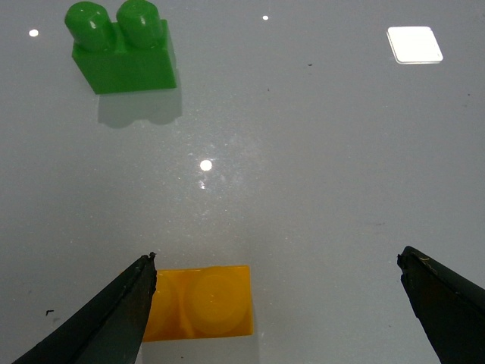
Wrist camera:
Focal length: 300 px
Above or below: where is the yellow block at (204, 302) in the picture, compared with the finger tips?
below
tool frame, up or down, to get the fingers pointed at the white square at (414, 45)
up
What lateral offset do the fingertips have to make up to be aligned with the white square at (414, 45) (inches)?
right by 5.8 inches
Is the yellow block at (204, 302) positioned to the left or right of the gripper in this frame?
left
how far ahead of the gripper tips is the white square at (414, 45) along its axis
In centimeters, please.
21.9 centimeters
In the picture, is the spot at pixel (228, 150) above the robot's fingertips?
yes
